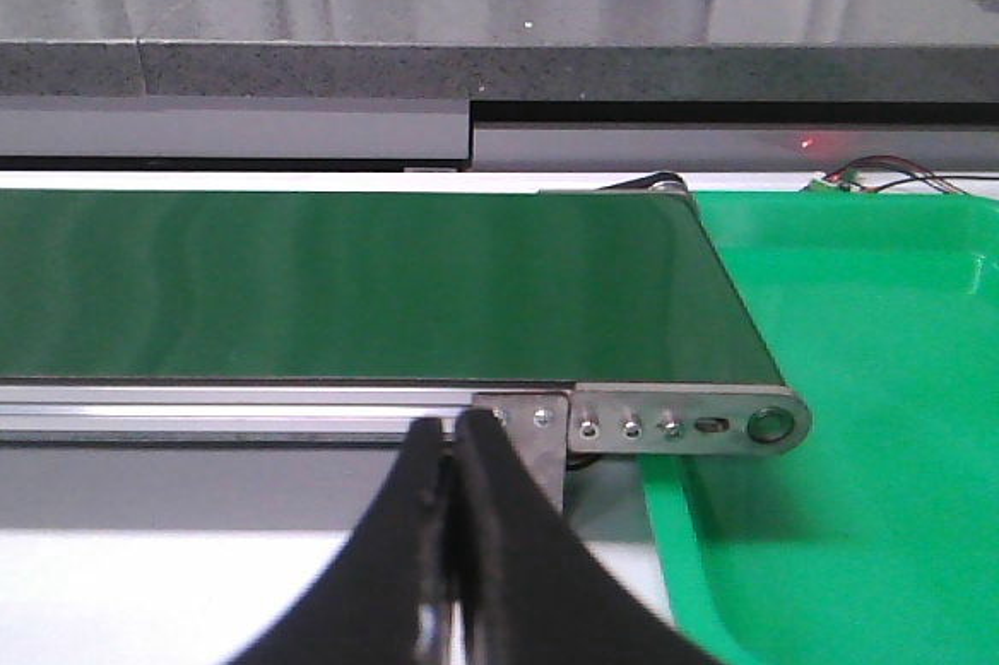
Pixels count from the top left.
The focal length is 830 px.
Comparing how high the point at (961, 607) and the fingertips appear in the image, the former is lower.
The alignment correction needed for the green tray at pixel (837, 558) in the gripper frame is 138 mm right and 140 mm down.
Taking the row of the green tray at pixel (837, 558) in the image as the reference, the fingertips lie above it.
